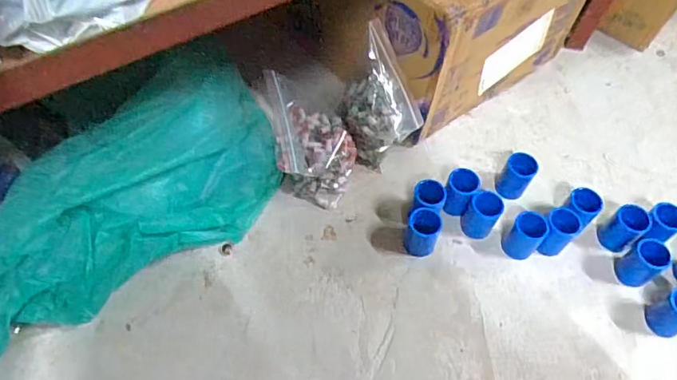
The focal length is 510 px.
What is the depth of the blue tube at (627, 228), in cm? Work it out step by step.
Edge pixels: (604, 247), (643, 208)
True size ≈ 6.8 cm
Size in the image = √((643 − 604)² + (247 − 208)²) = 55 px
Distance from the camera = focal length × true size / size in the image = 510 × 6.8 / 55 = 63.1 cm
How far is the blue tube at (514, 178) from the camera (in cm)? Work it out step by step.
Edge pixels: (530, 154), (501, 196)
True size ≈ 6.5 cm
Size in the image = √((530 − 501)² + (196 − 154)²) = 51 px
Distance from the camera = focal length × true size / size in the image = 510 × 6.5 / 51 = 65.0 cm
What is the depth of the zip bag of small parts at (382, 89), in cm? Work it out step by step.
Edge pixels: (373, 19), (378, 169)
True size ≈ 18.7 cm
Size in the image = √((378 − 373)² + (169 − 19)²) = 150 px
Distance from the camera = focal length × true size / size in the image = 510 × 18.7 / 150 = 63.6 cm
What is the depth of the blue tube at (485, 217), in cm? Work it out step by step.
Edge pixels: (495, 193), (466, 236)
True size ≈ 6.4 cm
Size in the image = √((495 − 466)² + (236 − 193)²) = 52 px
Distance from the camera = focal length × true size / size in the image = 510 × 6.4 / 52 = 62.8 cm
